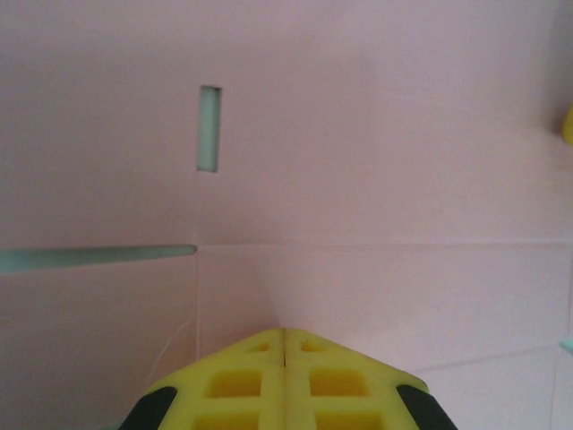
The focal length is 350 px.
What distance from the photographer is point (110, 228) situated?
0.078 meters

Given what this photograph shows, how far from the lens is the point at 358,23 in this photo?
0.096m

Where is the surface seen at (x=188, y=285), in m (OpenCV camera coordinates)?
(-0.023, 0.017, 0.086)

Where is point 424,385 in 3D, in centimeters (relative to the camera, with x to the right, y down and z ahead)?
(2.6, 3.1, 6.4)

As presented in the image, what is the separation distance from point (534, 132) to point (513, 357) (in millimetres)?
85

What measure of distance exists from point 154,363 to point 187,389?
0.087 ft

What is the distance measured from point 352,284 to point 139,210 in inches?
2.43

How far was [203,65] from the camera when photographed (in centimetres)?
8.2

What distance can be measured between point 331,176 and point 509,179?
0.072 metres

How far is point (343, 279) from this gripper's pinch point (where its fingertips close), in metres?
0.026

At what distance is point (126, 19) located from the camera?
7.6 centimetres

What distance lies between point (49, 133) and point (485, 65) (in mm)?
127

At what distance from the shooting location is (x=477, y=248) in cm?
12.0

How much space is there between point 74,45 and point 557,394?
20.5 cm

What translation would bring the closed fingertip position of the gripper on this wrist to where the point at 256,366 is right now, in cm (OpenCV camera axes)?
(-0.6, -0.5, -2.2)

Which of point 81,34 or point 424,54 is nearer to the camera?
point 81,34

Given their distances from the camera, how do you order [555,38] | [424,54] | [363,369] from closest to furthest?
[363,369] < [424,54] < [555,38]

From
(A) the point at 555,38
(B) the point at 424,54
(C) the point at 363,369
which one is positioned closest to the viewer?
(C) the point at 363,369

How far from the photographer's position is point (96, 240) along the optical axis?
0.077 m

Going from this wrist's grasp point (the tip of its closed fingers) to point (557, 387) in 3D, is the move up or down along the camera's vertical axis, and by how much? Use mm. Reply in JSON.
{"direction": "down", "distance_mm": 36}

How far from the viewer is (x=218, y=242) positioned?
0.087m

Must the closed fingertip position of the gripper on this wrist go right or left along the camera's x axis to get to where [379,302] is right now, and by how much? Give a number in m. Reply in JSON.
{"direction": "right", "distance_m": 0.029}

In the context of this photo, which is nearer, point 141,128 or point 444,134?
point 141,128

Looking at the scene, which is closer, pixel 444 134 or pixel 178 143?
pixel 178 143

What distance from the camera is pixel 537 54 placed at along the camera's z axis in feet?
0.404

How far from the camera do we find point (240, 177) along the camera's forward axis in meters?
0.088

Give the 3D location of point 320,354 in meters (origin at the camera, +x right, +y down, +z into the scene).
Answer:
(0.008, 0.030, 0.075)
